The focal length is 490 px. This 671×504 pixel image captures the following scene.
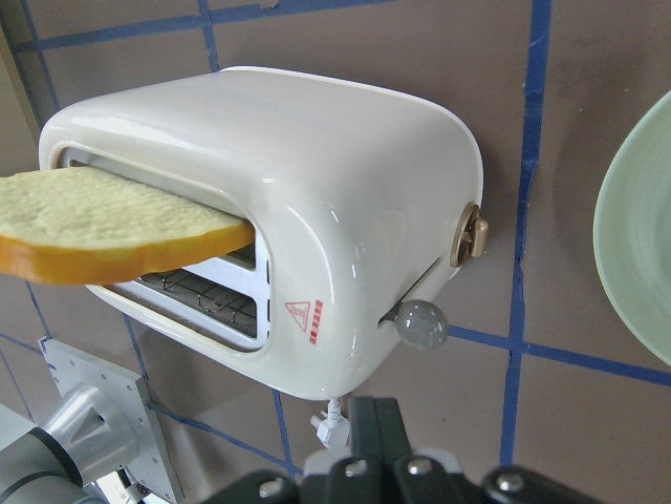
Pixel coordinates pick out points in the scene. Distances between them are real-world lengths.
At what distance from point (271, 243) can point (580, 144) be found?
0.622 feet

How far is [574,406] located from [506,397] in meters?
0.047

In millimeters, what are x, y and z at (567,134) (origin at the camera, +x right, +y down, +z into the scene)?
(132, -67, 279)

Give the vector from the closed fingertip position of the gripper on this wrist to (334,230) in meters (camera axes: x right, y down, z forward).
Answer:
(-0.013, -0.066, 0.034)

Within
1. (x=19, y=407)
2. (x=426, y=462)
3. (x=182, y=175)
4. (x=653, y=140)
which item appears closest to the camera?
(x=426, y=462)

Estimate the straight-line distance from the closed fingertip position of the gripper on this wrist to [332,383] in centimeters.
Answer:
6.5

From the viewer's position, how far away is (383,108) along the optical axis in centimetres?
28.2

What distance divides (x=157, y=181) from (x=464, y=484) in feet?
0.629

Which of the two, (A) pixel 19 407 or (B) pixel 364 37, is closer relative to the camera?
(B) pixel 364 37

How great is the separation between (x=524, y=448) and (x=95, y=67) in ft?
1.678

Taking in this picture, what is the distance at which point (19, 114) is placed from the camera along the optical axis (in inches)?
21.22

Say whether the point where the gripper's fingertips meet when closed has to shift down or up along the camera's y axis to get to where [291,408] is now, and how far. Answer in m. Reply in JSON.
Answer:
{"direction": "down", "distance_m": 0.112}

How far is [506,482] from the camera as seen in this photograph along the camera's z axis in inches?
4.10

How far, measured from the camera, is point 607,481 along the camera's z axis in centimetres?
35.8

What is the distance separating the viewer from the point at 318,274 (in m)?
0.200

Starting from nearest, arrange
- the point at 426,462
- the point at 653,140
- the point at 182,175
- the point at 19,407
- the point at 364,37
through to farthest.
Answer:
1. the point at 426,462
2. the point at 182,175
3. the point at 653,140
4. the point at 364,37
5. the point at 19,407

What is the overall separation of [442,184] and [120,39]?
34.4 cm

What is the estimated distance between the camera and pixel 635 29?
0.243m

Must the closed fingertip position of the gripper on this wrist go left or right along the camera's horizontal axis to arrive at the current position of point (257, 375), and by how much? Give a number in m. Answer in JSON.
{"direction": "left", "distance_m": 0.053}

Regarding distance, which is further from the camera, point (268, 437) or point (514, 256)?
point (268, 437)

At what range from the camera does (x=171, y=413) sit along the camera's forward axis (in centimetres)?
68.0

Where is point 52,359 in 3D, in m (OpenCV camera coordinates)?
(-0.468, 0.177, 0.799)

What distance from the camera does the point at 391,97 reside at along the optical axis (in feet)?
1.003

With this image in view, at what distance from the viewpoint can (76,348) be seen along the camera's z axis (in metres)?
0.759

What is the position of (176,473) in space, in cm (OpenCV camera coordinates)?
(-24.9, 34.1, 75.2)

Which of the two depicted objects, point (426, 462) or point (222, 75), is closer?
point (426, 462)

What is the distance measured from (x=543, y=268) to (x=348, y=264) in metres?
0.178
